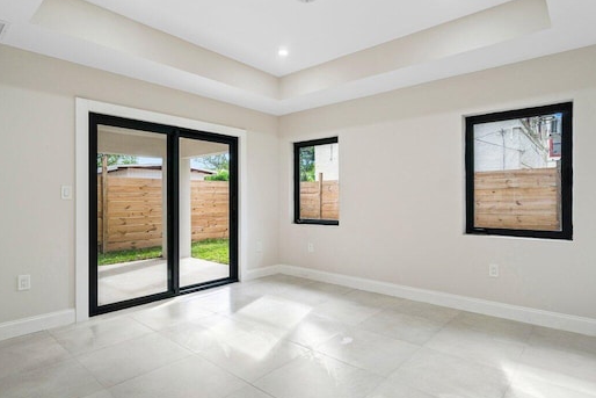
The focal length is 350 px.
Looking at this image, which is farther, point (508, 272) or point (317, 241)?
point (317, 241)

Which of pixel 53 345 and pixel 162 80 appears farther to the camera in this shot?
pixel 162 80

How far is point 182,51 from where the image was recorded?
344 cm

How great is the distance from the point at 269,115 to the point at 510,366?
13.5 feet

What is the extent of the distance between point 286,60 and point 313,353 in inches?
121

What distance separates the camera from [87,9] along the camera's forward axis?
2.79 metres

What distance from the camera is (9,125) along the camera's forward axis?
2886 mm

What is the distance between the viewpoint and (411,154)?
12.8 ft

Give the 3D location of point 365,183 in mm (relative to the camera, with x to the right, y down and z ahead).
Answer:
(844, -192, 4291)

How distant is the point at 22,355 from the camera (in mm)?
2587

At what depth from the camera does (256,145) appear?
498 centimetres

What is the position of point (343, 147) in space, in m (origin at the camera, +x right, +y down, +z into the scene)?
(0.60, -0.67, 4.52)

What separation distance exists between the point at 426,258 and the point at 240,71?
117 inches

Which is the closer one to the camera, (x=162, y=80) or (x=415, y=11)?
(x=415, y=11)

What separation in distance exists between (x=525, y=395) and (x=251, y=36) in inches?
140

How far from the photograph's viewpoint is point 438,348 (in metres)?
2.66

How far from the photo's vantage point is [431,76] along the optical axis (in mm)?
3567

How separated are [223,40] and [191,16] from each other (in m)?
0.47

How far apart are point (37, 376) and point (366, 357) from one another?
2.19 metres

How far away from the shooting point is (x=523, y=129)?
3322 mm

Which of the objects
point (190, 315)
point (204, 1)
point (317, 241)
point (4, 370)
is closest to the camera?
point (4, 370)

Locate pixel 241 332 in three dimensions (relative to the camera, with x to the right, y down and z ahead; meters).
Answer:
(-0.48, 1.14, 3.00)

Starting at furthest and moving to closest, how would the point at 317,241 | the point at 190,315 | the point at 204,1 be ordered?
the point at 317,241
the point at 190,315
the point at 204,1
